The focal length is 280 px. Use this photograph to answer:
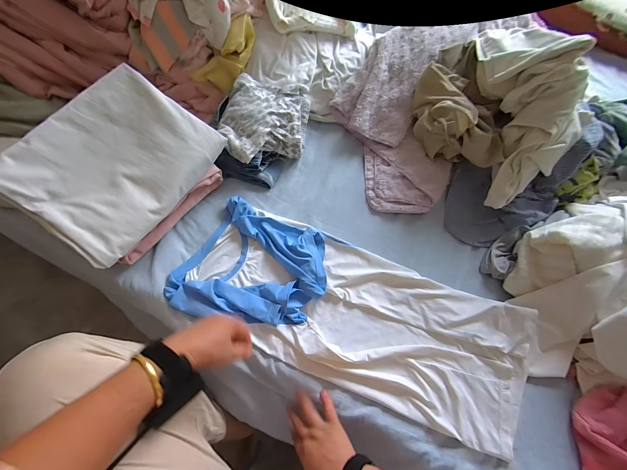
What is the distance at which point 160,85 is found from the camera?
59.0 cm

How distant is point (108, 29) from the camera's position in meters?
0.527

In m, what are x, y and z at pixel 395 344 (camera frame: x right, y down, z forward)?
(0.153, 0.204, 0.513)

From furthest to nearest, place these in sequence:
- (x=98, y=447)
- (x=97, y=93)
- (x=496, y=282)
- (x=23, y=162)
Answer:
(x=496, y=282) → (x=97, y=93) → (x=23, y=162) → (x=98, y=447)

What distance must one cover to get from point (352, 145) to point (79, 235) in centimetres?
55.3

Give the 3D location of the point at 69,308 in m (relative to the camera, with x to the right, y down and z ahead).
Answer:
(-0.749, 0.225, 0.846)

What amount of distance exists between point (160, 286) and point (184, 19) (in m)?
0.508

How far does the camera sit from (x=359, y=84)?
0.640m

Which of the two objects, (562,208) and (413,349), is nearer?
(413,349)

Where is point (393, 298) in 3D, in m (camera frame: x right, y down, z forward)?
(0.158, 0.126, 0.546)

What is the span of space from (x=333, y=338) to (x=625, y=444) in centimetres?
47.9

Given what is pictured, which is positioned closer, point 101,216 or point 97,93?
point 101,216

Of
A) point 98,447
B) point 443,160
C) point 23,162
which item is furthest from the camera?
point 443,160

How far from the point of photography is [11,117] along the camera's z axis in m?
0.499

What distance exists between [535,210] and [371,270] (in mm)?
365

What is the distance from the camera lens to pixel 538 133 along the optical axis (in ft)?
1.754

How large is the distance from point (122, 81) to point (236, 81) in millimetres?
206

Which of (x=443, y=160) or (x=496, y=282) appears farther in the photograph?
(x=443, y=160)

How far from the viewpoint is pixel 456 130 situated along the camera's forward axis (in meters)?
0.569

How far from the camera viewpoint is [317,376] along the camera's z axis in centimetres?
48.8

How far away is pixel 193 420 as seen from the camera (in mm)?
394

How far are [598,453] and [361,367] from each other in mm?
394

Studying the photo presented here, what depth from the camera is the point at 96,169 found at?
469mm
